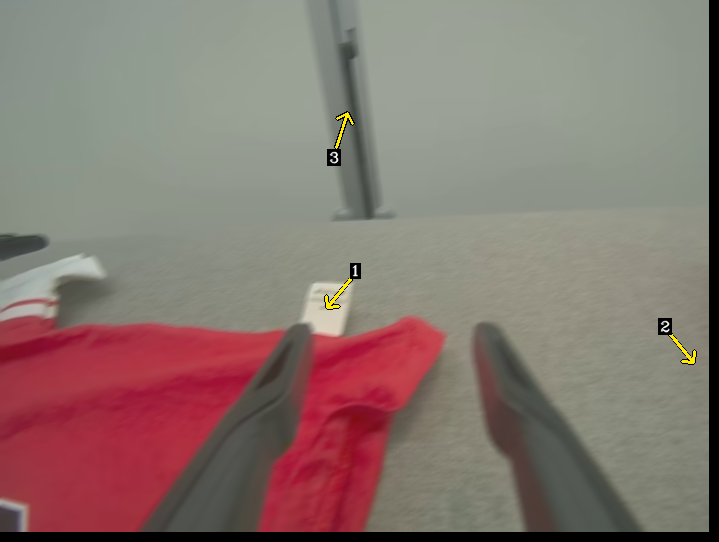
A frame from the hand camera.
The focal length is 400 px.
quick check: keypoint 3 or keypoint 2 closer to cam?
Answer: keypoint 2
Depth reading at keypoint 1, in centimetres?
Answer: 22.5cm
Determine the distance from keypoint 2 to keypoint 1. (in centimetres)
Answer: 19.0cm
